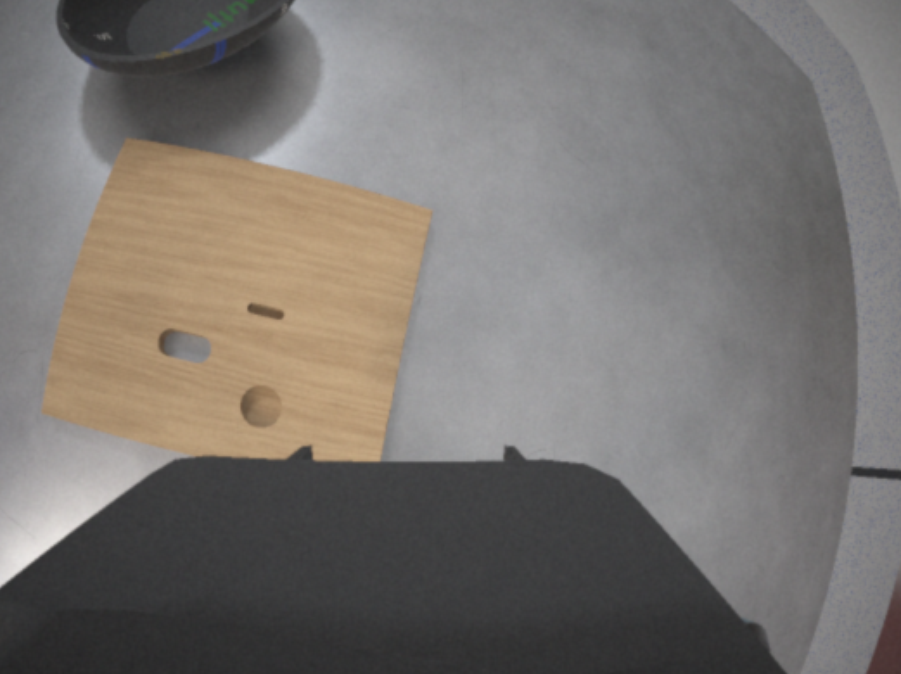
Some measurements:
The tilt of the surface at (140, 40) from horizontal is 0 deg.
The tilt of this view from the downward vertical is 21 deg.
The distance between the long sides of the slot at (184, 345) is 1 cm.
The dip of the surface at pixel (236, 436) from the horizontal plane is 0 deg.
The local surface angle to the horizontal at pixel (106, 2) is 47 deg.
